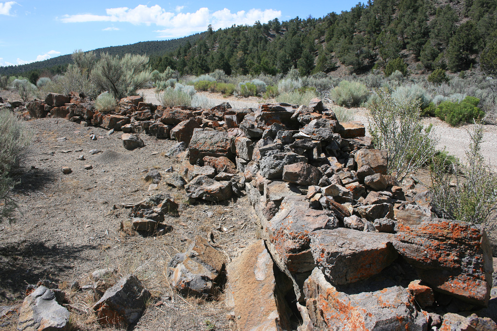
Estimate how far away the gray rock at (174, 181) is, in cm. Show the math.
Endpoints: (166, 178), (183, 188)
Actual span ≈ 35.3 cm
Apparent span = √((183 − 166)² + (188 − 178)²) = 20 px
Focal length ≈ 300 px
Depth = focal length × actual span ÷ apparent span = 300 × 35.3 ÷ 20 = 529.5 cm
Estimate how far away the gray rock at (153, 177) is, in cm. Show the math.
Endpoints: (147, 173), (160, 181)
Actual span ≈ 28.2 cm
Apparent span = √((160 − 147)² + (181 − 173)²) = 15 px
Depth = focal length × actual span ÷ apparent span = 300 × 28.2 ÷ 15 = 564.0 cm
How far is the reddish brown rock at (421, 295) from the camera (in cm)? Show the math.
Endpoints: (414, 280), (431, 305)
Actual span ≈ 17.9 cm
Apparent span = √((431 − 414)² + (305 − 280)²) = 30 px
Depth = focal length × actual span ÷ apparent span = 300 × 17.9 ÷ 30 = 179.0 cm
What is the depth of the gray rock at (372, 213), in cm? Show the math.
Endpoints: (357, 211), (392, 206)
Actual span ≈ 29.1 cm
Apparent span = √((392 − 357)² + (211 − 206)²) = 35 px
Depth = focal length × actual span ÷ apparent span = 300 × 29.1 ÷ 35 = 249.4 cm
